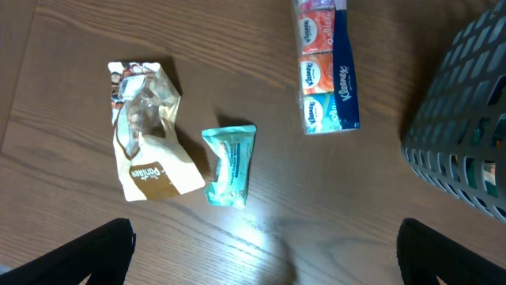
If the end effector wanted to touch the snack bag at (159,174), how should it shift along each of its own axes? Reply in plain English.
In the end effector's own frame, reaching the snack bag at (159,174) takes a move of 5.6 inches to the left, 5.5 inches down and 9.9 inches forward.
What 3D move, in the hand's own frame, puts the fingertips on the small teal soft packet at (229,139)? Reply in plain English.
It's 1.4 inches to the left, 3.4 inches down and 10.3 inches forward in the gripper's frame.
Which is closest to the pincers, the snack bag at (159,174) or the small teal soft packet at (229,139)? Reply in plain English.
The small teal soft packet is the closer one.
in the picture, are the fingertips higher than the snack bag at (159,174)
No.
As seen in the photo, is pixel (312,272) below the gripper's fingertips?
Yes.
